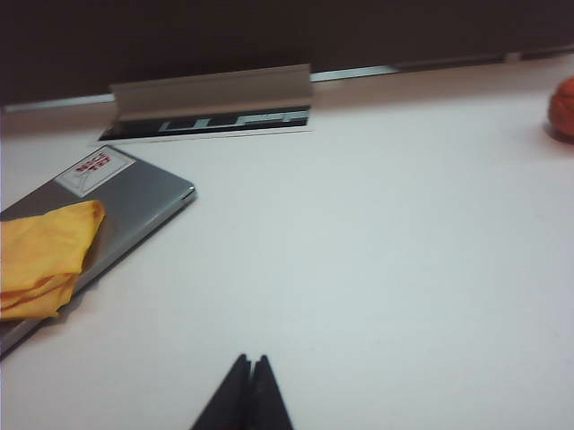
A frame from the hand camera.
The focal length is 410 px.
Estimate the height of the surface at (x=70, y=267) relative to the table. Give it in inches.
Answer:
It's 1.8 in up.
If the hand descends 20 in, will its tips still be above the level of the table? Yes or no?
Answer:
No
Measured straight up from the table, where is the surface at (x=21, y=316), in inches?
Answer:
It's 1.2 in up.
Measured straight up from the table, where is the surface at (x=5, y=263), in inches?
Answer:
It's 1.6 in up.
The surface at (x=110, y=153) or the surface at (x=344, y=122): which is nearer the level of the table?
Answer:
It's the surface at (x=344, y=122).
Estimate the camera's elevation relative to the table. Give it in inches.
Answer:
It's 13.3 in up.
